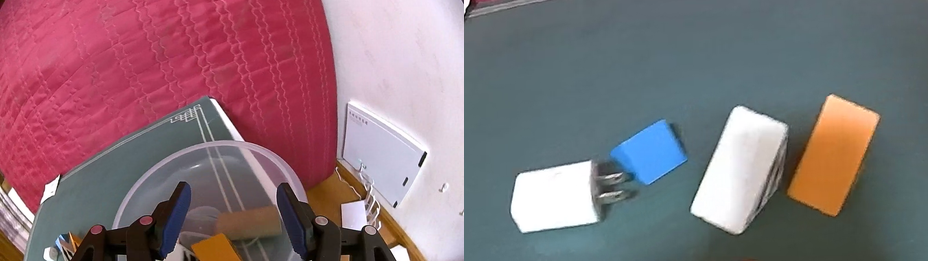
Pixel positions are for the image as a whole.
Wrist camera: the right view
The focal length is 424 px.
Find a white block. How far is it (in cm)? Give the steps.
Location: (737, 168)
Opposite edges: (720, 229), (768, 116)
Span in the image = sqrt((768 - 720)^2 + (229 - 116)^2) = 123 px
True span: about 6.0 cm
Distance from the camera = focal length * true span / span in the image = 424 * 6.0 / 123 = 20.7 cm
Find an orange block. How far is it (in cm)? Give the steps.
Location: (832, 155)
Opposite edges: (811, 207), (856, 103)
Span in the image = sqrt((856 - 811)^2 + (207 - 103)^2) = 113 px
True span: about 5.9 cm
Distance from the camera = focal length * true span / span in the image = 424 * 5.9 / 113 = 22.1 cm
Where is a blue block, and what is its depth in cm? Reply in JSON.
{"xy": [650, 152], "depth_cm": 23.2}
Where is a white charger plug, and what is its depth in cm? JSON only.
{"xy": [557, 200], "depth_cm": 19.3}
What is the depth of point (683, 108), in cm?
28.1
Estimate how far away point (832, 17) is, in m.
0.386
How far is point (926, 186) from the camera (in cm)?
22.8
